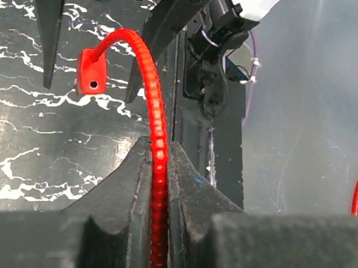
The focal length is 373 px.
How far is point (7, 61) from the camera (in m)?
0.532
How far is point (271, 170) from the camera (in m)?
0.613
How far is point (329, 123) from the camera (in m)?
0.697
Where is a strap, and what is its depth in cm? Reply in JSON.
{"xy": [156, 108], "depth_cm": 12.5}
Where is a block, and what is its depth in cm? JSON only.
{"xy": [91, 71], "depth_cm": 26.5}
